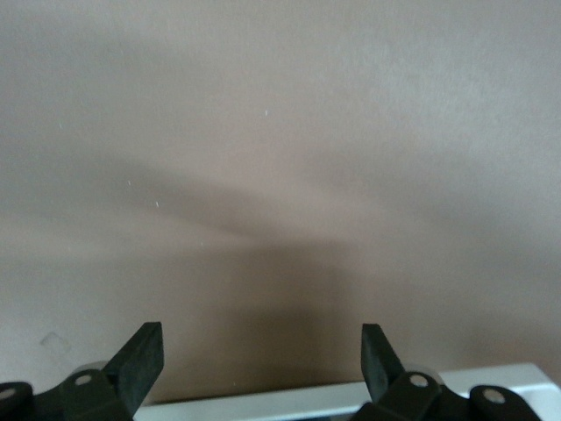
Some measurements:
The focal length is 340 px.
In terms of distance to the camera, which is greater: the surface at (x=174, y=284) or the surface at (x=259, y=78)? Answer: The surface at (x=174, y=284)
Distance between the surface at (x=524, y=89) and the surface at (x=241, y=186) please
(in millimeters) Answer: 221 millimetres
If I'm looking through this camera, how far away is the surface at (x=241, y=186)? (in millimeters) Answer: 263 millimetres
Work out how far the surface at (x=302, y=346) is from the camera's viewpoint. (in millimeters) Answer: 328 millimetres
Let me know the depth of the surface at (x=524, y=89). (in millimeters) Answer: 247 millimetres
